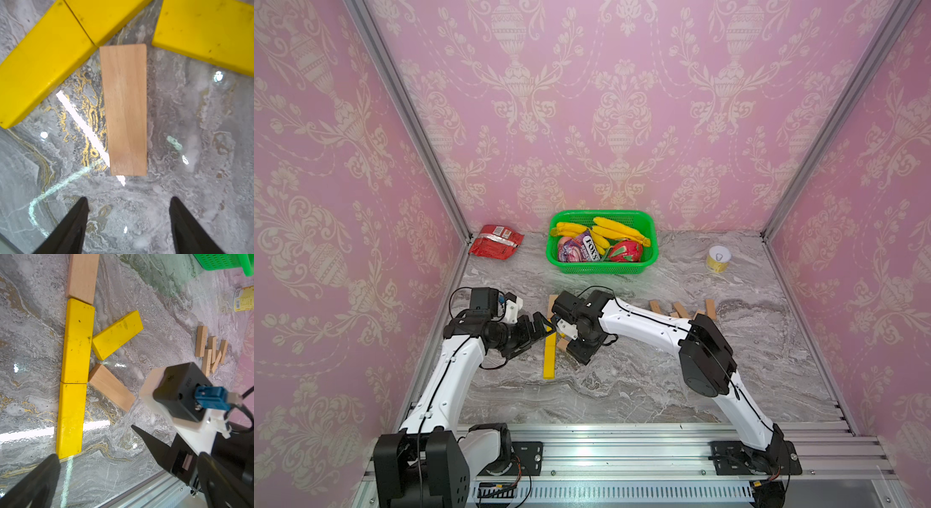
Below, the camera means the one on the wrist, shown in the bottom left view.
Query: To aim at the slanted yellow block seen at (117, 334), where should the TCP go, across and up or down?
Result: Left 1.6 cm; up 5.0 cm
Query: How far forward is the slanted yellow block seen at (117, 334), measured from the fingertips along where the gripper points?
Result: 14.6 cm
